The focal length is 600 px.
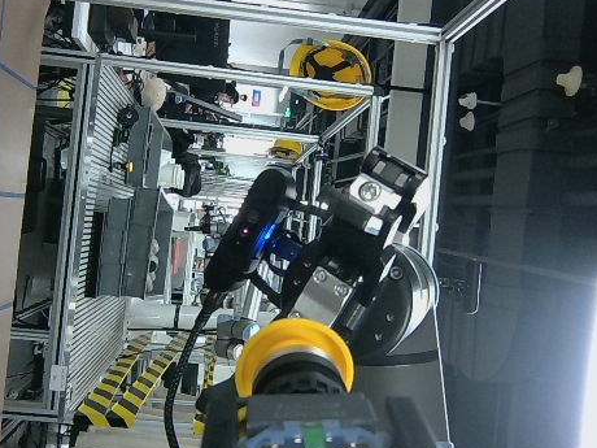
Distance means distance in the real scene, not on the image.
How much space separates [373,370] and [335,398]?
29.7 cm

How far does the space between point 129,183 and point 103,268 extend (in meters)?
0.47

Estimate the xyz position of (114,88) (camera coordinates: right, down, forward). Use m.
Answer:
(-0.687, -0.506, 2.213)

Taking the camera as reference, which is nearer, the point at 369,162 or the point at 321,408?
the point at 321,408

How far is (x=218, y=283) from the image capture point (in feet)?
1.21

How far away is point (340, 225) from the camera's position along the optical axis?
10.49 inches

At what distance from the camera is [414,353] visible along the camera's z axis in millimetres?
447

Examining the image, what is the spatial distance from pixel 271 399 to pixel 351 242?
134mm

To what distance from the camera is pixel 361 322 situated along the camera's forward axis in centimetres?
32.1

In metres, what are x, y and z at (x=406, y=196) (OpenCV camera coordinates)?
(0.046, -0.012, 0.260)

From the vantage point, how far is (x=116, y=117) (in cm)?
227.5

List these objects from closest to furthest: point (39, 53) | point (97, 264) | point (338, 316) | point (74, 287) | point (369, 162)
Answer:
point (369, 162), point (338, 316), point (39, 53), point (74, 287), point (97, 264)

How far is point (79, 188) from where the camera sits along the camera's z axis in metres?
1.87

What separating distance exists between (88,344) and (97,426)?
294 millimetres

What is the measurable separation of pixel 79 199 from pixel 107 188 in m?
0.36

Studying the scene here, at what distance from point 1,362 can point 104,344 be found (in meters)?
1.31

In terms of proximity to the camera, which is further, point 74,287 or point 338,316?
point 74,287

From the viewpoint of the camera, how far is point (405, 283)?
0.35 m

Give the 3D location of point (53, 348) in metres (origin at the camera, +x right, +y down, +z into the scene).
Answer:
(-0.769, 0.392, 1.856)

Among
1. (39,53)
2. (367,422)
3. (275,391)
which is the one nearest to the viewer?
(367,422)

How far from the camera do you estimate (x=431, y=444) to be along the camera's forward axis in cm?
13.2

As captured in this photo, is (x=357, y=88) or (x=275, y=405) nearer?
(x=275, y=405)

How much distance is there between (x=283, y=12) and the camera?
57.18 inches
